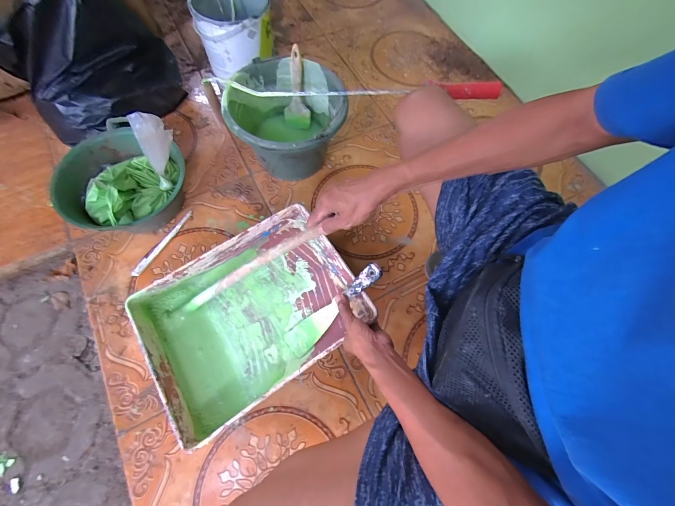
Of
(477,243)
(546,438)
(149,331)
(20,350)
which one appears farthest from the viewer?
(20,350)

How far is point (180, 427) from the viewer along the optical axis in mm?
450

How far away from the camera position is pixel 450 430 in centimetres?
29.6

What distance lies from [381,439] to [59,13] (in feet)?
3.032

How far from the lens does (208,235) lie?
0.647 meters

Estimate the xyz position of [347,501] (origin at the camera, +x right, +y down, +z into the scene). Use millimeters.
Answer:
(10, 249, 293)

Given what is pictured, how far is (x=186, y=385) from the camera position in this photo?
518mm

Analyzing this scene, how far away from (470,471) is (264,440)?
374 millimetres

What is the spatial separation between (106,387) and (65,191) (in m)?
0.369

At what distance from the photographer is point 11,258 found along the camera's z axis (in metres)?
0.609

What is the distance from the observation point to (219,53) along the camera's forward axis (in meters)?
0.714

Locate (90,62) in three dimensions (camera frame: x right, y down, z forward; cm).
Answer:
(-53.1, -41.0, 62.9)

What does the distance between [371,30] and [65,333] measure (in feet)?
3.796

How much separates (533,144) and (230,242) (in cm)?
48.8

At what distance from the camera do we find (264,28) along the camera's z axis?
0.696 m

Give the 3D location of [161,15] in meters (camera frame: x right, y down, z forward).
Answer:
(-0.560, -0.758, 0.932)

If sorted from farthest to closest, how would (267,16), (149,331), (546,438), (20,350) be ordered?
1. (267,16)
2. (20,350)
3. (149,331)
4. (546,438)

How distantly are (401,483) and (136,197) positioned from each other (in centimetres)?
64.3

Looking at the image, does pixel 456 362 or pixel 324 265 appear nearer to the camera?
pixel 456 362

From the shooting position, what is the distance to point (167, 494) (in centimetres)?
47.3

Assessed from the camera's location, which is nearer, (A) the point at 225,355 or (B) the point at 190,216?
(A) the point at 225,355

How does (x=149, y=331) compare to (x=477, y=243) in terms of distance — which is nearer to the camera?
(x=477, y=243)

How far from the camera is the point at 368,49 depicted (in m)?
0.916
